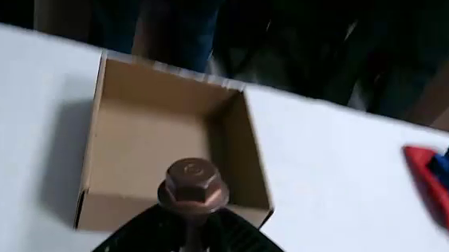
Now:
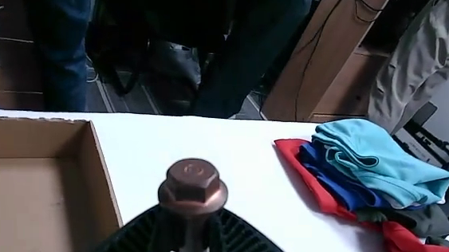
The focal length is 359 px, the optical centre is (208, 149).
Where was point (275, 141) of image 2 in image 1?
[404, 145]
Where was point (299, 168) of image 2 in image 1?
[428, 179]
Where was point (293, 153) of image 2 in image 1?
[423, 162]
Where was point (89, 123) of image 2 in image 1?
[242, 93]
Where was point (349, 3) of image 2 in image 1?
out of view
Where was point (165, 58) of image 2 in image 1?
[278, 44]
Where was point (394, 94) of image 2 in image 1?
out of view
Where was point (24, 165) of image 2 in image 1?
[179, 120]
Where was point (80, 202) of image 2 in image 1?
[222, 162]
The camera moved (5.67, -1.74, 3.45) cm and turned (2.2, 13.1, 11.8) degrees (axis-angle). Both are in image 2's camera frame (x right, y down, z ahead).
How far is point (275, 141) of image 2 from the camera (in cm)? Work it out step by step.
Match in image 1: (404, 145)
Lens distortion: small
With the camera's turn undone = (404, 145) rotated by (-2.2, -13.1, -11.8) degrees = (305, 130)
Shift in x = 305 - 275 = 30 px
Pixels from centre = 305 - 208 = 97 px
Depth = (focal length * move right - pixels from centre * move ahead) / shift = (359 * 5.67 - 97 * 3.45) / 30 = (2035.53 - 334.65) / 30 = 1700.88 / 30 = 56.7 cm
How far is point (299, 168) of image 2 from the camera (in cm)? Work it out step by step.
Match in image 1: (428, 179)
Lens distortion: small
With the camera's turn undone = (428, 179) rotated by (-2.2, -13.1, -11.8) degrees = (331, 156)
Shift in x = 331 - 299 = 32 px
Pixels from centre = 331 - 208 = 123 px
Depth = (focal length * move right - pixels from centre * move ahead) / shift = (359 * 5.67 - 123 * 3.45) / 32 = (2035.53 - 424.35) / 32 = 1611.18 / 32 = 50.3 cm
